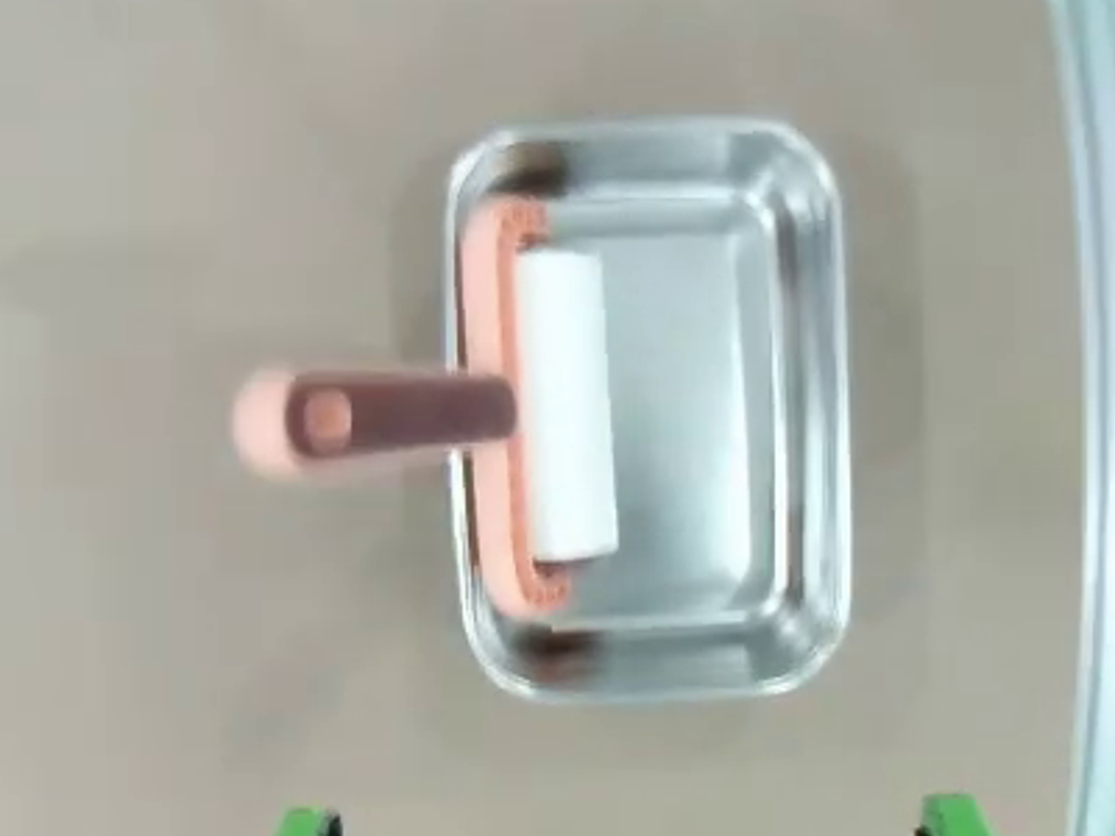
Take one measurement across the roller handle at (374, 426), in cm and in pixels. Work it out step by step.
True size: about 2.1 cm
Edge pixels: (374, 372), (374, 458)
Size in pixels = 458 - 372 = 86 px
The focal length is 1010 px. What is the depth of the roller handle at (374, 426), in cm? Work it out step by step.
Distance from the camera = focal length * true size / size in pixels = 1010 * 2.1 / 86 = 24.7 cm
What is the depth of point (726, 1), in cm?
35.3
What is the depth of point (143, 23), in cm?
34.4
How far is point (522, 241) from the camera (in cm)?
32.1
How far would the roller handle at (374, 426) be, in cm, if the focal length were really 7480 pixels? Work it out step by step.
Distance from the camera = focal length * true size / size in pixels = 7480 * 2.1 / 86 = 182.7 cm
